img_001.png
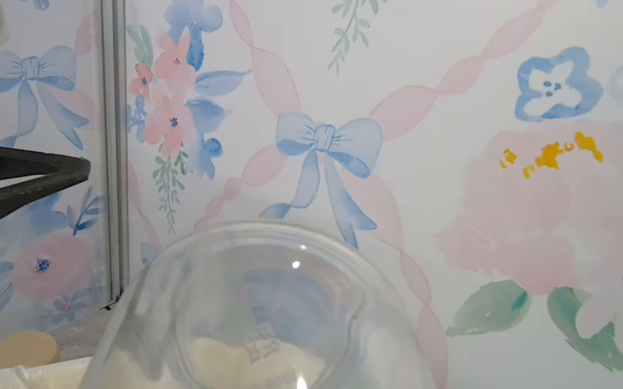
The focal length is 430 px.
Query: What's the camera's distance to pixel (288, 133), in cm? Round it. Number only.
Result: 56
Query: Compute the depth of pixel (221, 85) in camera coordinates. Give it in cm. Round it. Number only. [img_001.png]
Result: 61
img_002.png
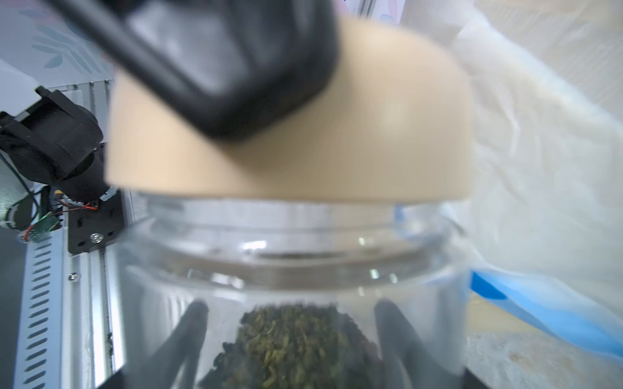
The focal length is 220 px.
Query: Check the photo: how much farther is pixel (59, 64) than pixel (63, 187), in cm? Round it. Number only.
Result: 16
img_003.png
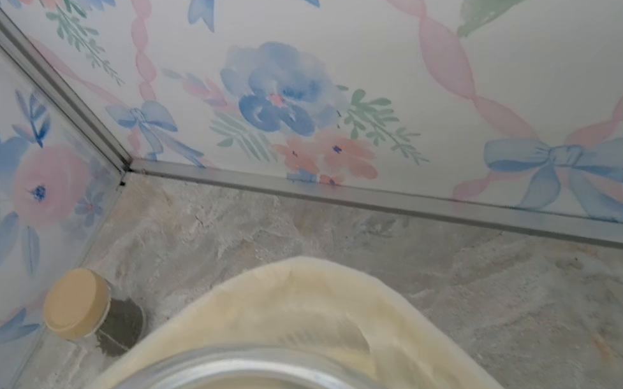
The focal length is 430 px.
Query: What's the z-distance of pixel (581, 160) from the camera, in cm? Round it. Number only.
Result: 47
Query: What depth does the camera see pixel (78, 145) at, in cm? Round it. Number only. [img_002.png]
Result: 28
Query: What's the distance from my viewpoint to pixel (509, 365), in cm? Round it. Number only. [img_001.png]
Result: 45
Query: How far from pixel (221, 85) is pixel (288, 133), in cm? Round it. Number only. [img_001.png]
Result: 13
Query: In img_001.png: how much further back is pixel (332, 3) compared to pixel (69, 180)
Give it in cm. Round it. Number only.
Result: 29
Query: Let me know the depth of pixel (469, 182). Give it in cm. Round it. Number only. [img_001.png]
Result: 46
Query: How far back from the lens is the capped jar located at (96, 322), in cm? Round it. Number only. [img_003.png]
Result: 48
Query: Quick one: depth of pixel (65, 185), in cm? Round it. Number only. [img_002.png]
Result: 31
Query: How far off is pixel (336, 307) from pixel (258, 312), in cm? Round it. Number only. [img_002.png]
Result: 7
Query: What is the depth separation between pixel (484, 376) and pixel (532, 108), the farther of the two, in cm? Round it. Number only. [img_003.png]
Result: 27
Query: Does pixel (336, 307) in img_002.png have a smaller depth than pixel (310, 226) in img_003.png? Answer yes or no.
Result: yes
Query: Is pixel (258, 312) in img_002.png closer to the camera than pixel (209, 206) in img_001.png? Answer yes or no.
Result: yes
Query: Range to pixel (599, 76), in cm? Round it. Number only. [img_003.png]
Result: 40
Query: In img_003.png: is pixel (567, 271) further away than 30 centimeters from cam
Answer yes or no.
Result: yes
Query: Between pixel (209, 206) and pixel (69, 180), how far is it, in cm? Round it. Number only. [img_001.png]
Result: 44
